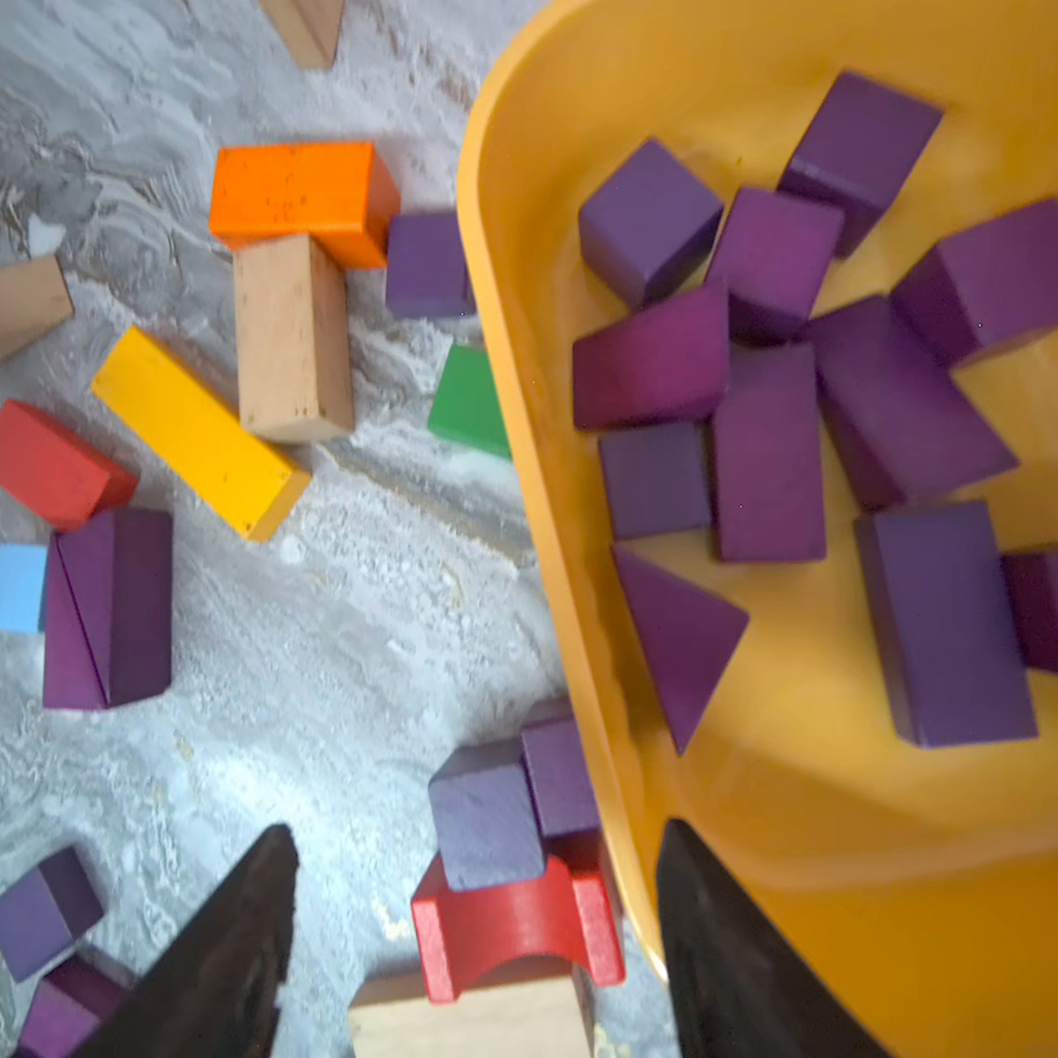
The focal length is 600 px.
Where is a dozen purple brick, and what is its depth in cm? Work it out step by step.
Location: (764, 450)
Edge pixels: (761, 348), (770, 562)
Size in pixels = sqrt((770 - 761)^2 + (562 - 348)^2) = 214 px
Real size ≈ 5.8 cm
Distance from the camera = focal length * real size / size in pixels = 600 * 5.8 / 214 = 16.3 cm
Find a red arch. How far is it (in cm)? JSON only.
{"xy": [516, 924], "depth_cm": 17.9}
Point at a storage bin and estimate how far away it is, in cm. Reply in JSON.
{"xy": [811, 823], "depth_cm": 17.6}
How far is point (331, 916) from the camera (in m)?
0.210
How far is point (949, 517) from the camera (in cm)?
16.2
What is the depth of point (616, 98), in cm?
17.3
